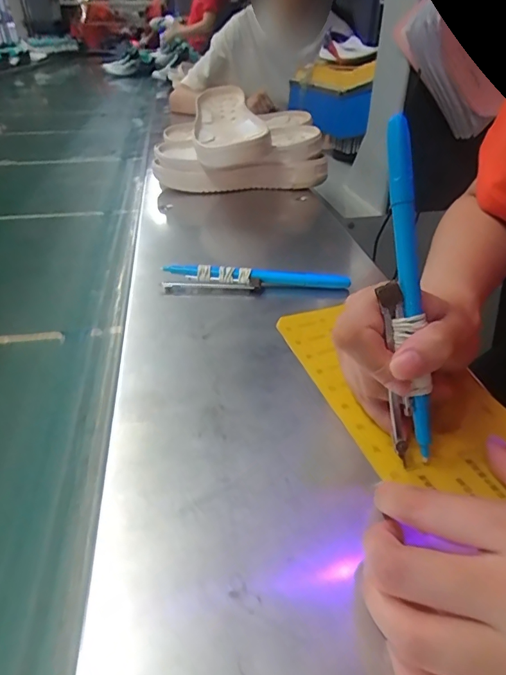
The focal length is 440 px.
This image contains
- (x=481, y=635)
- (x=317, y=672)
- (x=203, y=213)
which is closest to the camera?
(x=481, y=635)

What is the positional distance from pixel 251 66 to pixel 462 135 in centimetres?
81.2

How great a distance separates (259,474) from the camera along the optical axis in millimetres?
234

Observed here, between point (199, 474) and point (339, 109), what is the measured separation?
2.491ft

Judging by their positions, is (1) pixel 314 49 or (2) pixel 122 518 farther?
(1) pixel 314 49

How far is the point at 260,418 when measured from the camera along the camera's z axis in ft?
0.890

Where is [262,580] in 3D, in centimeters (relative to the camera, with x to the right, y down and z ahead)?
(0.4, 10.2, 18.7)

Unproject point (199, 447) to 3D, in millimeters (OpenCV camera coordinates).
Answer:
(-30, 62, 252)

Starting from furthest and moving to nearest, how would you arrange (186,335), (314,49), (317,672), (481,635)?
(314,49)
(186,335)
(317,672)
(481,635)

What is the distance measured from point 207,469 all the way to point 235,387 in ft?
0.234

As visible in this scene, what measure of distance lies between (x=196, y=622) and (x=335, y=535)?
0.227ft

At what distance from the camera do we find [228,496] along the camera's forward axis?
0.735 ft

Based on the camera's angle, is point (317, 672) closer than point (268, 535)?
Yes

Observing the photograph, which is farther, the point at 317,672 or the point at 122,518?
the point at 122,518

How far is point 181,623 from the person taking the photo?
177 mm

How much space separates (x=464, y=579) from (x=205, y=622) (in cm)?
10.0

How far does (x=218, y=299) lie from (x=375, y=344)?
0.664 feet

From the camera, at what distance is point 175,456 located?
246 millimetres

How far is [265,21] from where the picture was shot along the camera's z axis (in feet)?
4.000

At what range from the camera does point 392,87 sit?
67.0cm

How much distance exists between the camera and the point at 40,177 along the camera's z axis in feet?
2.545

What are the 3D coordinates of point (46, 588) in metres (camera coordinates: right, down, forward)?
(-0.100, 0.121, 0.214)

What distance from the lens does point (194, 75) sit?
116.2 cm
